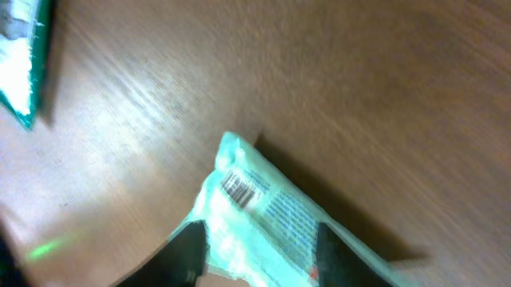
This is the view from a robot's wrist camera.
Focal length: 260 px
Input: How far is the green packet at pixel x=24, y=13 from the end of the gripper fingers?
Output: 11.0 in
